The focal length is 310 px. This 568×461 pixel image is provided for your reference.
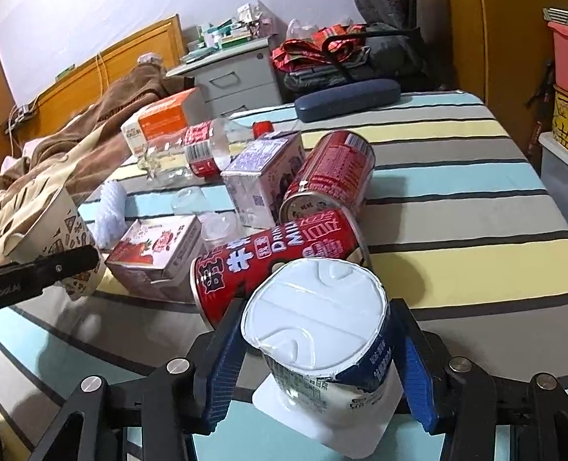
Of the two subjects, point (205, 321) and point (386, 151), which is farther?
point (386, 151)

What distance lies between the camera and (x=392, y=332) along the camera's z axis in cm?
9.4

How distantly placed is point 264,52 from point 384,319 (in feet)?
3.55

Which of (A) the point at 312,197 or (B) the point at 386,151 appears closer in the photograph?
(A) the point at 312,197

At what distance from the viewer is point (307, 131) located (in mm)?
369

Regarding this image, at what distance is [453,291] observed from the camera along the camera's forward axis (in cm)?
15.1

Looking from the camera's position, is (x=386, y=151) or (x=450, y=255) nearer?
(x=450, y=255)

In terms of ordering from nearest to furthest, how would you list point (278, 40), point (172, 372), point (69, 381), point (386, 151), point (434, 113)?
point (172, 372), point (69, 381), point (386, 151), point (434, 113), point (278, 40)

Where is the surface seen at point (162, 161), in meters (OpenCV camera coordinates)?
(-0.134, -0.075, 0.314)

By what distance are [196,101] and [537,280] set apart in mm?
518

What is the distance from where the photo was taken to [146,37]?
3.904 ft

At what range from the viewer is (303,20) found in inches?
48.36

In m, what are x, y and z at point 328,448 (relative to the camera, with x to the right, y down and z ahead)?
(0.017, 0.096, 0.110)

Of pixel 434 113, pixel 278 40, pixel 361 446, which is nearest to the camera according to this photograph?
pixel 361 446

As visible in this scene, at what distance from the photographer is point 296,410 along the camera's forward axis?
0.386 feet

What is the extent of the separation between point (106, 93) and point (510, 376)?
1408 mm

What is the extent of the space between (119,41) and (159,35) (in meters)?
0.26

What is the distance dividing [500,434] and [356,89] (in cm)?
40.3

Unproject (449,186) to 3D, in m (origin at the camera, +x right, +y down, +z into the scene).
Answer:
(0.132, -0.036, 0.220)

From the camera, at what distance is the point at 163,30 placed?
1177mm

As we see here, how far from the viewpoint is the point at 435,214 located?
0.657ft

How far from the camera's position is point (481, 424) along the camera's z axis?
4.7cm

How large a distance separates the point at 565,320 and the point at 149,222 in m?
0.29
